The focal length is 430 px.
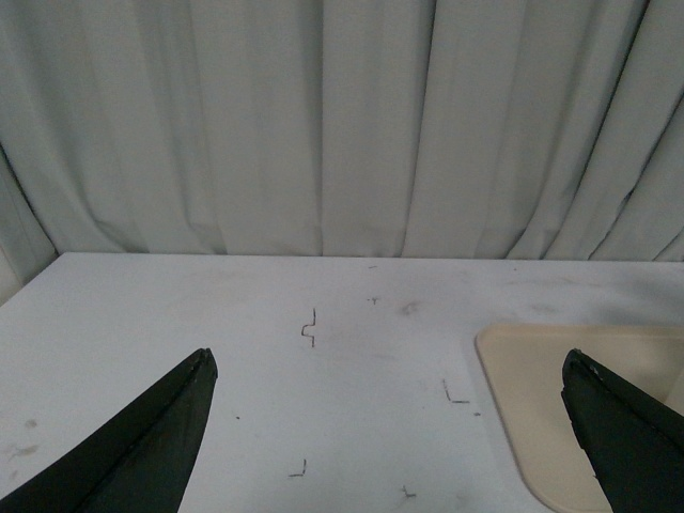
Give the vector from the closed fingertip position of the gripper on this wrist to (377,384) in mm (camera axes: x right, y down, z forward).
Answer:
(28, 101, 328)

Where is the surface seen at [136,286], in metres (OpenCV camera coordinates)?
(-0.277, 0.033, 0.574)

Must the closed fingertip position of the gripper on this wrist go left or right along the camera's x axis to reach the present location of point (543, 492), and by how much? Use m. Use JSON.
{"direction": "right", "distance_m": 0.148}

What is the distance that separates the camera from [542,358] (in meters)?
0.464

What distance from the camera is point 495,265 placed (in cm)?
63.4

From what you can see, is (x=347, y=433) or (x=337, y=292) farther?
(x=337, y=292)

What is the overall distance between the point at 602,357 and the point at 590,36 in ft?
1.136

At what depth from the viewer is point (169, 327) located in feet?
1.646

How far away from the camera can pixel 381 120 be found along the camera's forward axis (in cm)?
50.1

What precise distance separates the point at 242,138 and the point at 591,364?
1.604 feet

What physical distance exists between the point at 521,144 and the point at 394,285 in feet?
0.788

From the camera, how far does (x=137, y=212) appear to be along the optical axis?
1.912 feet

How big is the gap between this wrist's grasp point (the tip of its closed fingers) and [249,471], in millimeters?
292

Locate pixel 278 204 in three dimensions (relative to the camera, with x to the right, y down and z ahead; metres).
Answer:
(-0.085, -0.078, 0.576)

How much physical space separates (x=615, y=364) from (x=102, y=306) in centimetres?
60.4

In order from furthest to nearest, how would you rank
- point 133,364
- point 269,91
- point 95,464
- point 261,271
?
point 261,271 > point 269,91 > point 133,364 > point 95,464

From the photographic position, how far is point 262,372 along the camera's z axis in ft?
1.448

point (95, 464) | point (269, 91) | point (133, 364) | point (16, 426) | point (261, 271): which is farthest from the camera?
point (261, 271)

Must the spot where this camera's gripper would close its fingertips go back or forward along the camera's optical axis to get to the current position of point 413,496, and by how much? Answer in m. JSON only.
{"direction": "forward", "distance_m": 0.225}

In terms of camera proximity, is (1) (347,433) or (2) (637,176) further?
(2) (637,176)

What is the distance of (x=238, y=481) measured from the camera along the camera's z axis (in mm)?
333

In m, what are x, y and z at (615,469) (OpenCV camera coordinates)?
(0.054, 0.041, 0.083)

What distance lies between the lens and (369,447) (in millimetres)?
364

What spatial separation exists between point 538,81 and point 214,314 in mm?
469

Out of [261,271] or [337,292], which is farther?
[261,271]

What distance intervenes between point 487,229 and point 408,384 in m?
0.284

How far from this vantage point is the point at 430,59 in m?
0.462
